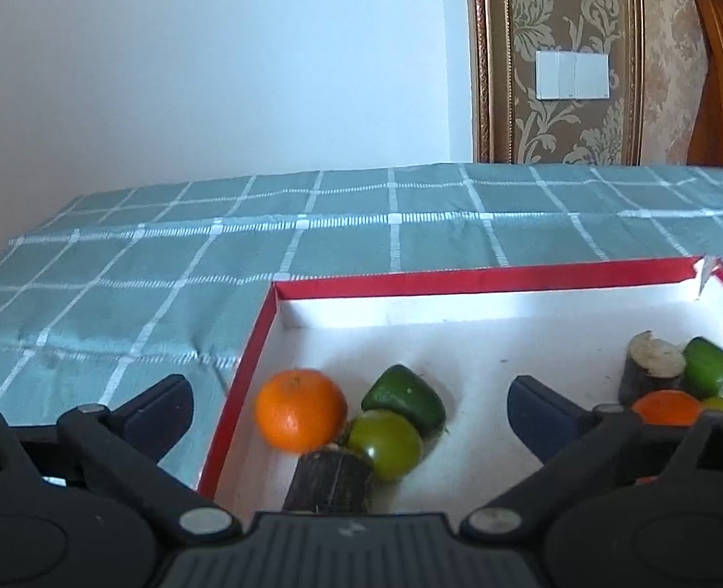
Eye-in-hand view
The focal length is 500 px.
How far is the spot at pixel (48, 103) from me, looking through this camera? Answer in a sentence. The distance between the lens and the spot at pixel (48, 103) is 0.695 meters.
Quick one: depth of the spot at pixel (465, 6)? Answer in a sentence. The spot at pixel (465, 6) has a depth from the camera of 0.706 meters.
Which has the larger depth value, the spot at pixel (549, 410) or the spot at pixel (503, 73)? Answer in a sentence. Seen from the camera, of the spot at pixel (549, 410) and the spot at pixel (503, 73) the further one is the spot at pixel (503, 73).
Estimate how far the spot at pixel (503, 73) lies from the spot at pixel (465, 6) in the physical scene. Answer in a sentence. distance from the spot at pixel (465, 6) to the spot at pixel (503, 73) is roughly 0.132 meters
